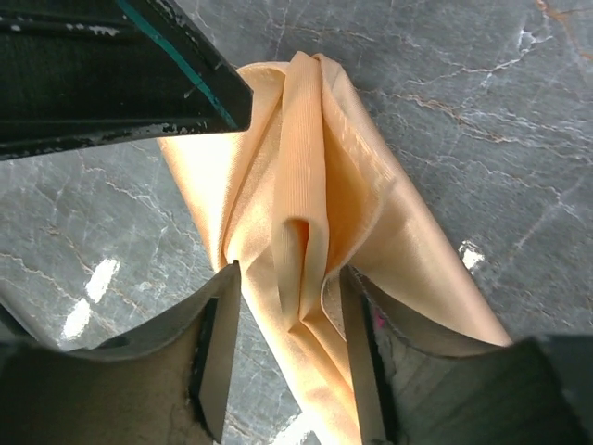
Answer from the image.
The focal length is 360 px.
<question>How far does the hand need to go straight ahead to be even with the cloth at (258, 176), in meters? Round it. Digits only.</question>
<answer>0.03</answer>
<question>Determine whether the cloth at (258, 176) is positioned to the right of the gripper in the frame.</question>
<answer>No.</answer>
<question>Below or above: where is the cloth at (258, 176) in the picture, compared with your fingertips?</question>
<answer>Above.</answer>
